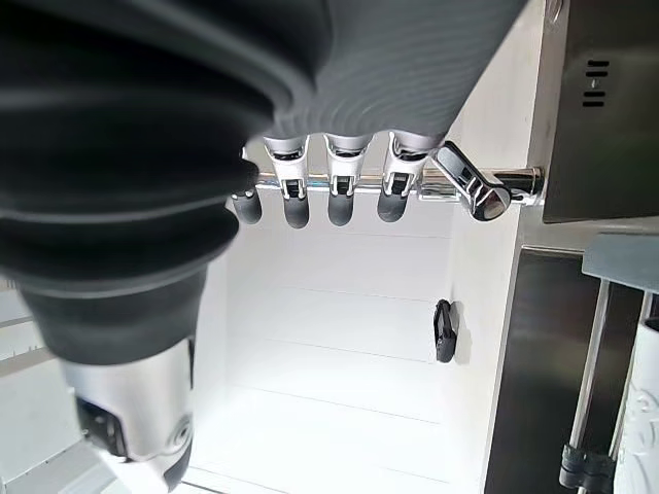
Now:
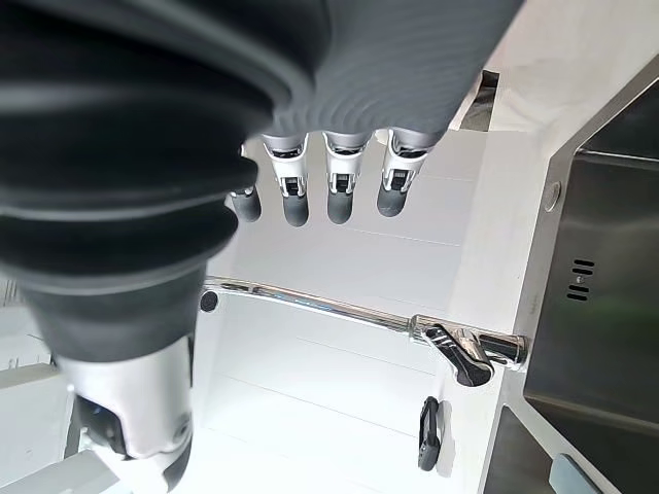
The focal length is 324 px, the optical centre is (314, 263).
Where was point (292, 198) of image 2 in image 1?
on the gripper
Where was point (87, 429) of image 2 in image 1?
on the gripper
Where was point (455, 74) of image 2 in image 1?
on the gripper
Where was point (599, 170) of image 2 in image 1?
out of view
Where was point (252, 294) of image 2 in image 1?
hidden
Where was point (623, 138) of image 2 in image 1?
out of view
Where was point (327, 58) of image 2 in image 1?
on the gripper
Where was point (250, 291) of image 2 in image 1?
hidden
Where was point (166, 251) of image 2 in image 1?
on the gripper
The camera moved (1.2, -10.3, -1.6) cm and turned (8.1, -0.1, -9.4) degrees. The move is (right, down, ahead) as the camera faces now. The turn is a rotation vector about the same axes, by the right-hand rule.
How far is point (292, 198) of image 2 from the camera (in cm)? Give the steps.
In image 1: it moves with the camera, so can't triangulate
Depth ≈ 18.4 cm
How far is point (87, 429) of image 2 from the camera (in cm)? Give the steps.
In image 1: it moves with the camera, so can't triangulate
Depth ≈ 6.6 cm
